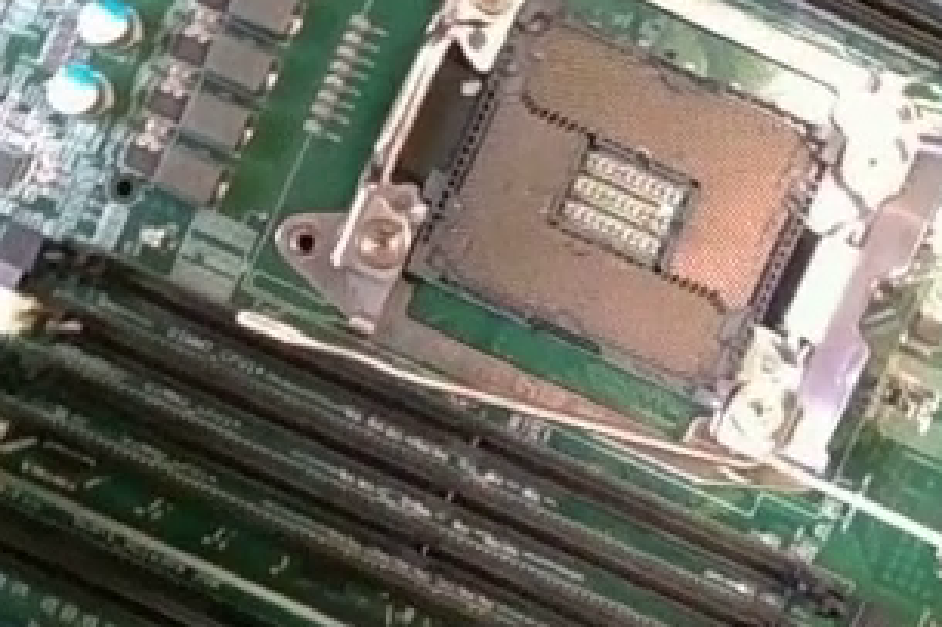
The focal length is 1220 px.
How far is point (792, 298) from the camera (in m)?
0.21
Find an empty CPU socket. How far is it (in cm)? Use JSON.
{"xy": [606, 202], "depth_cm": 20.9}
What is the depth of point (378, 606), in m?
0.21
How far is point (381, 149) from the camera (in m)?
0.20
